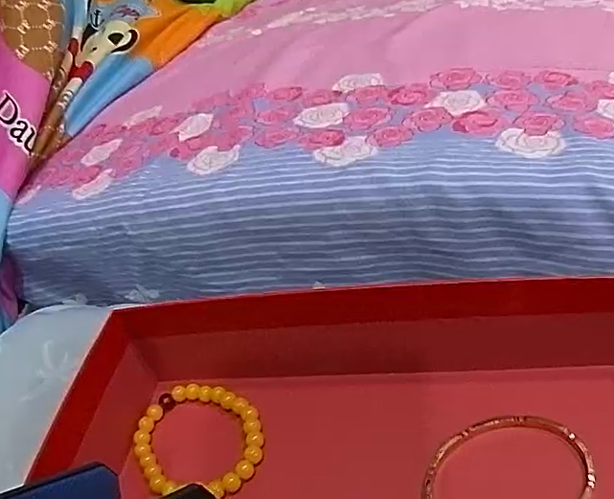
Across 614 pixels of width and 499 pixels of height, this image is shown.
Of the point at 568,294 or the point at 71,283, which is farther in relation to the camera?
the point at 71,283

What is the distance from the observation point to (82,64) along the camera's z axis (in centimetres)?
57.5

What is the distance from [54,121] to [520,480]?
1.614ft

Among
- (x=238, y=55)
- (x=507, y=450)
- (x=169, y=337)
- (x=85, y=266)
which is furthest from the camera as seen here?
(x=238, y=55)

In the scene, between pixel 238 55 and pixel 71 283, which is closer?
pixel 71 283

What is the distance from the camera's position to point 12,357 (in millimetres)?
354

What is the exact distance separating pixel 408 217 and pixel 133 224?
0.591 feet

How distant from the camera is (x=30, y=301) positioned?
1.499 ft

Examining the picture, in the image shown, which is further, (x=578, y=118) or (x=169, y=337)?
(x=578, y=118)

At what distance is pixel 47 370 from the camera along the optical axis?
0.330 meters

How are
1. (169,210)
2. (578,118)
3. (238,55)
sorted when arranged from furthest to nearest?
(238,55)
(169,210)
(578,118)

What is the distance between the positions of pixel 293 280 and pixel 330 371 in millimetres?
106

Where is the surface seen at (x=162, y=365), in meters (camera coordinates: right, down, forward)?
(-0.069, 0.052, 0.273)

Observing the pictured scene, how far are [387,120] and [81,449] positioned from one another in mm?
259

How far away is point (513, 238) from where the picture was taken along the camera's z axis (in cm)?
28.9

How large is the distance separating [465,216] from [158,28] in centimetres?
51.8

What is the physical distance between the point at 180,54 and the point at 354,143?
38.5cm

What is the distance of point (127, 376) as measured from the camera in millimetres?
262

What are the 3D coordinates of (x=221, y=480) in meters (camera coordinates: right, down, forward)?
(-0.036, 0.090, 0.223)

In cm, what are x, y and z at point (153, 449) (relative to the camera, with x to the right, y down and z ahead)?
(-7.1, 8.6, 25.0)

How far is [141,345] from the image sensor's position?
0.268 metres

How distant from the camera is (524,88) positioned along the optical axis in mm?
367

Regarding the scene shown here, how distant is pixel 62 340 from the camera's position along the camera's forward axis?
0.349m
